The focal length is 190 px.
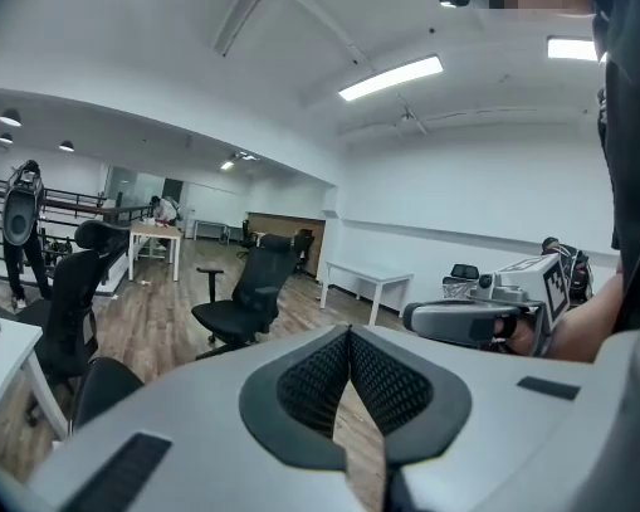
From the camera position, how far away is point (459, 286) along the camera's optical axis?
72.50 inches

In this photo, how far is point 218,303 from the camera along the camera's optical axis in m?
1.515

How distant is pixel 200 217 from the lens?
18.948 feet

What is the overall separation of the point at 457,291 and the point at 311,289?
2563 mm

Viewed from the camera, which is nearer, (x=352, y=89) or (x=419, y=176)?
(x=352, y=89)

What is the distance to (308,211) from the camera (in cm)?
465.5

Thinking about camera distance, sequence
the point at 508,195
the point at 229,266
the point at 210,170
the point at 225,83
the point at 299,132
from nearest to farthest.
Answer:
1. the point at 508,195
2. the point at 225,83
3. the point at 299,132
4. the point at 229,266
5. the point at 210,170

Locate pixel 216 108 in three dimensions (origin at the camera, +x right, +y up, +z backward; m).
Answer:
(-1.460, 1.916, -1.990)

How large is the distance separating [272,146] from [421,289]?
3.167 meters

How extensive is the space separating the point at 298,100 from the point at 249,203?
13.954 feet

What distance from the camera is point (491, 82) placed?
109.9cm

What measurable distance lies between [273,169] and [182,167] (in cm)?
296.7

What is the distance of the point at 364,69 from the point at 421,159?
1576 millimetres

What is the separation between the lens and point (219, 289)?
2.902 metres

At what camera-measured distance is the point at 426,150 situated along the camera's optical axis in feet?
7.847

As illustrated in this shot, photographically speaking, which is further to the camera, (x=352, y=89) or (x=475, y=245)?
(x=475, y=245)

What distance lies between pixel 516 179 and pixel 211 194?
7.483 meters

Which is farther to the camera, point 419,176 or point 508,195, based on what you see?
point 419,176

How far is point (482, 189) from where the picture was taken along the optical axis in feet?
6.072

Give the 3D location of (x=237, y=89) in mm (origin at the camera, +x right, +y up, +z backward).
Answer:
(-1272, 2305, -2043)

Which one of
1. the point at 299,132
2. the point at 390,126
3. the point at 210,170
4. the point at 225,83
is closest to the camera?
the point at 225,83

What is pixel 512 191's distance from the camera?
5.115ft

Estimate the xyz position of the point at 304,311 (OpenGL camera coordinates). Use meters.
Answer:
(-0.224, -0.800, -2.734)
